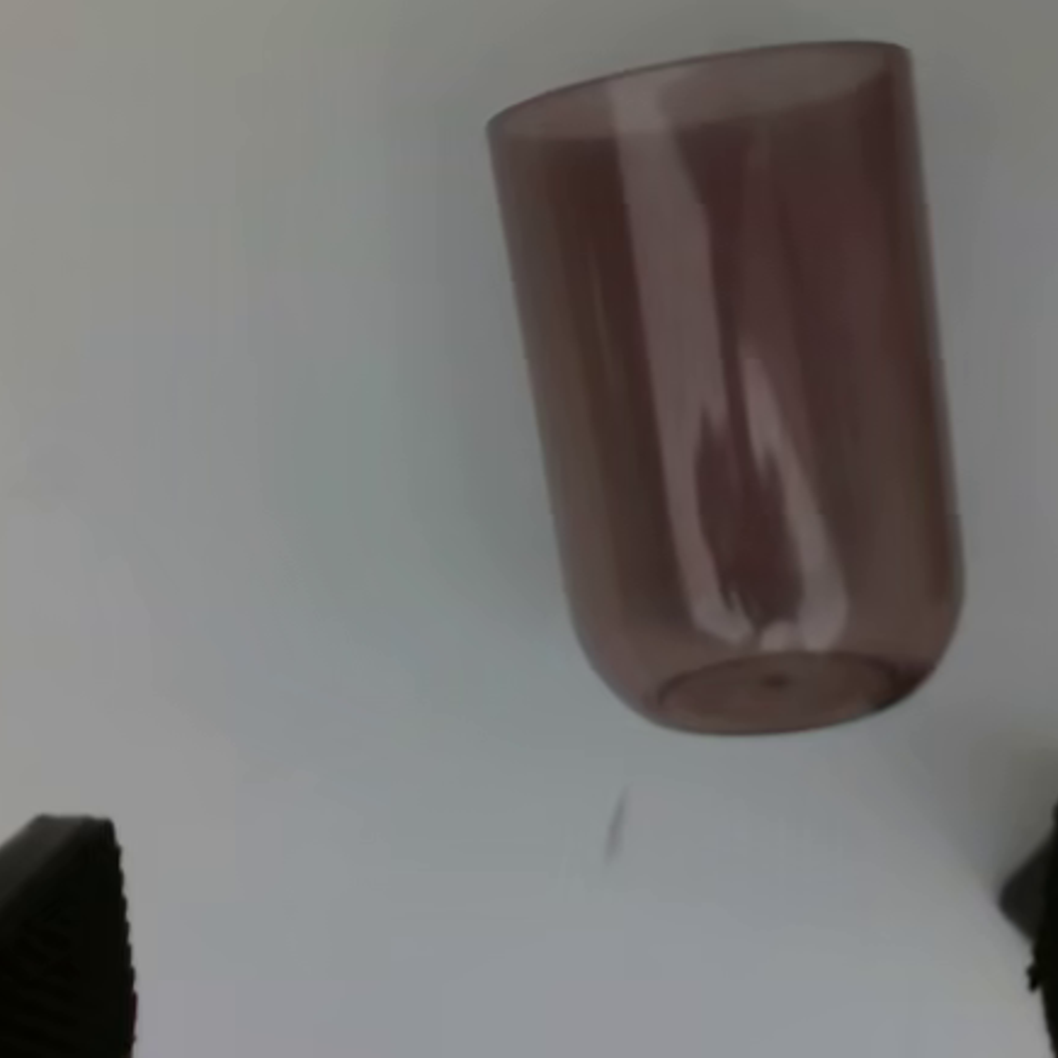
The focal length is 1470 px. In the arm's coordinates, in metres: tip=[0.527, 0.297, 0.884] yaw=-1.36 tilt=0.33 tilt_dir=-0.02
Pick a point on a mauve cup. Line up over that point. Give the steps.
Mauve cup: at (717, 214)
Spot straight below the gripper: (509, 571)
Offset right in the image ≈ 0.029 m
Offset up in the image ≈ 0.062 m
Image right, in the arm's axes = (cos(yaw), sin(yaw)) = (cos(-1.36), sin(-1.36)) = (0.209, -0.978)
Image up, in the arm's axes = (-sin(yaw), cos(yaw)) = (0.978, 0.209)
Move = offset right · image right + offset up · image up = 0.029 · (0.209, -0.978) + 0.062 · (0.978, 0.209) = (0.067, -0.015) m
Target = tip + move = (0.527, 0.297) + (0.067, -0.015) = (0.594, 0.282) m
Distance to move = √(0.067² + (-0.015)²) = 0.069 m
Lined up before moving (within 0.02 m)? 0.069 ≥ 0.02, so no
